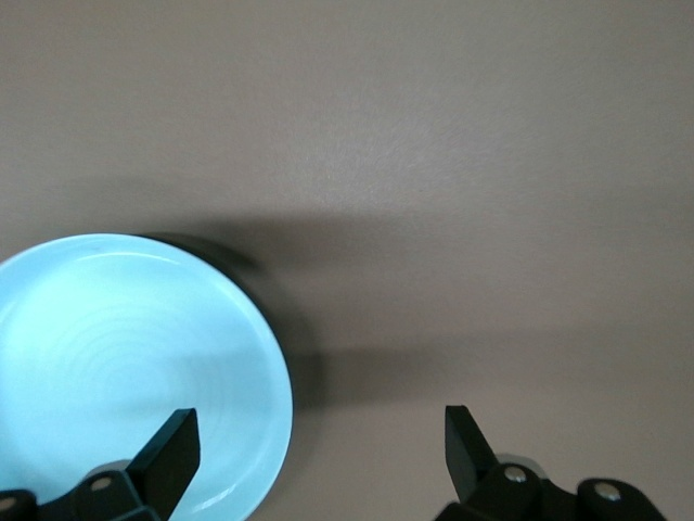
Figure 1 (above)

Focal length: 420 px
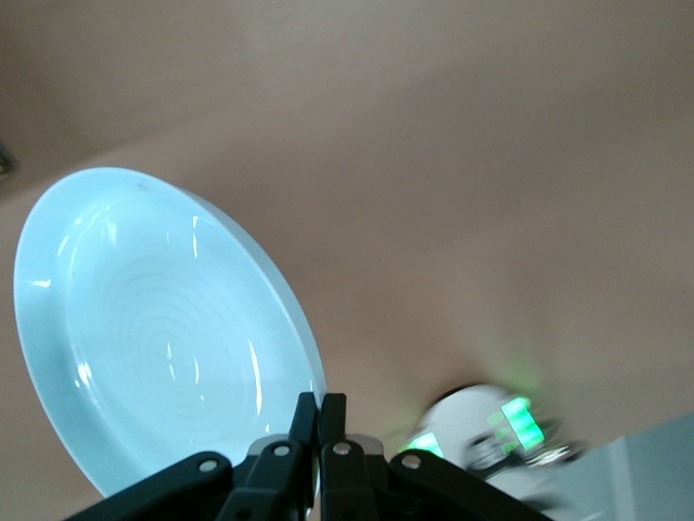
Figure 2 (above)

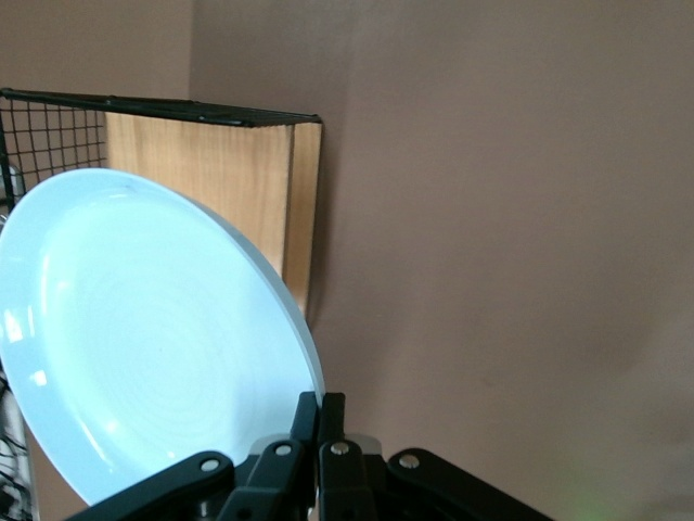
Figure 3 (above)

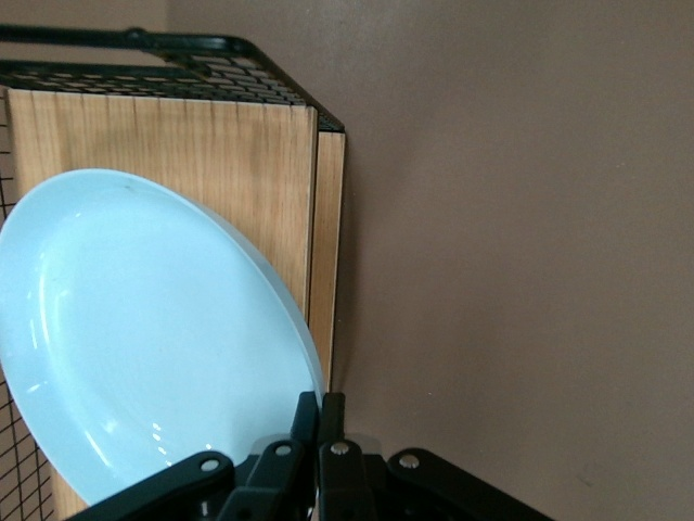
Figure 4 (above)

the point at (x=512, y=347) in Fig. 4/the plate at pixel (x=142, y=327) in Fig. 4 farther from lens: point at (x=512, y=347) in Fig. 4
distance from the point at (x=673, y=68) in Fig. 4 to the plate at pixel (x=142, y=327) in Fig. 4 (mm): 399
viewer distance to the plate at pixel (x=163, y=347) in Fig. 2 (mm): 186
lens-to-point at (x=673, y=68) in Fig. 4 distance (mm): 313
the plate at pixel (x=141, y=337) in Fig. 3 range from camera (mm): 194
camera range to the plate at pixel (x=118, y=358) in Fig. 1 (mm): 229
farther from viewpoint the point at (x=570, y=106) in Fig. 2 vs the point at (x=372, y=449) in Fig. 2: point at (x=570, y=106) in Fig. 2
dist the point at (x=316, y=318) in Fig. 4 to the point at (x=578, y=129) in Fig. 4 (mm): 256
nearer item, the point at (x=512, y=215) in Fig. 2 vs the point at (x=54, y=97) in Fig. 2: point at (x=54, y=97) in Fig. 2
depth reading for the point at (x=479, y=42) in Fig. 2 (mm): 458
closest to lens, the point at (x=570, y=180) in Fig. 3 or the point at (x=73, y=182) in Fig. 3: point at (x=73, y=182) in Fig. 3
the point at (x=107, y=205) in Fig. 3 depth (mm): 170
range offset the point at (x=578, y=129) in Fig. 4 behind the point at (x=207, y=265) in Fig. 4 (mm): 164
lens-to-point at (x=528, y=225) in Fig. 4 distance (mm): 348
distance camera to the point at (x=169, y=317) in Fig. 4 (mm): 180
